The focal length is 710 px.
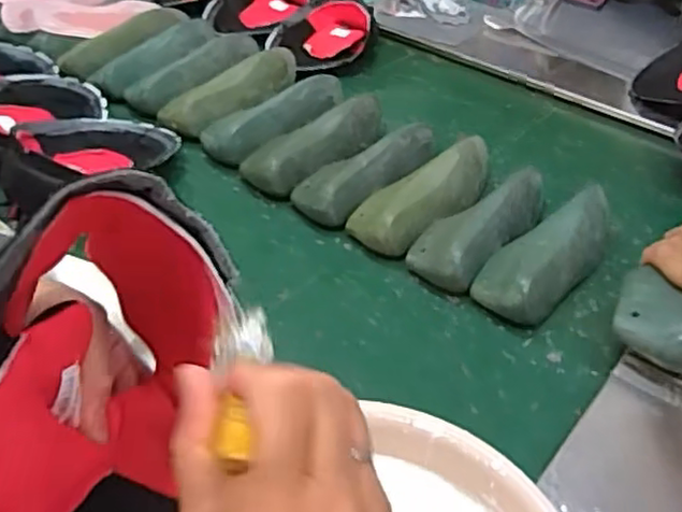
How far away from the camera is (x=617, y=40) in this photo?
1.324 m

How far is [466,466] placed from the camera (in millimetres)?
489

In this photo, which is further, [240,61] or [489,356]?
[240,61]

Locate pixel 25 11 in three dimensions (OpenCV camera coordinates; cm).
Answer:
(-55.5, -43.7, 129.6)

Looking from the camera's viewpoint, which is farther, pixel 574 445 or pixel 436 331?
pixel 436 331

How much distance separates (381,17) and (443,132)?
41.7 centimetres

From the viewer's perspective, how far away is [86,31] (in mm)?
1276

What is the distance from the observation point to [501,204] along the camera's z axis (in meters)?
0.865

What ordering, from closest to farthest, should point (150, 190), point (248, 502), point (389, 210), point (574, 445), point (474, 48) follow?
point (248, 502)
point (150, 190)
point (574, 445)
point (389, 210)
point (474, 48)

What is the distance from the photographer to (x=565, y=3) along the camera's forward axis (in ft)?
4.794

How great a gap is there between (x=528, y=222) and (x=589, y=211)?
8.0cm

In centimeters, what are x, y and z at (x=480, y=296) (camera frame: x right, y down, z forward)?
(15.9, 4.5, 79.1)

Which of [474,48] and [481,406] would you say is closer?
[481,406]

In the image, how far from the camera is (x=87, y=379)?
1.177 ft

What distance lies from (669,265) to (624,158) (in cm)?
38.3

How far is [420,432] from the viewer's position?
0.507 meters

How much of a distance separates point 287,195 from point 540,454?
49.5cm

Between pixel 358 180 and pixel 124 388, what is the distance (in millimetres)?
581

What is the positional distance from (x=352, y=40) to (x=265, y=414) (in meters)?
1.185

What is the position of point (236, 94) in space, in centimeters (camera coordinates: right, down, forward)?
(-15.8, -25.1, 110.2)

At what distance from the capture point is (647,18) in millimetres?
1409

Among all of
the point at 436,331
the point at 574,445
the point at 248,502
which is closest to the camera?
the point at 248,502

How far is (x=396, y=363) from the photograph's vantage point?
0.790 m
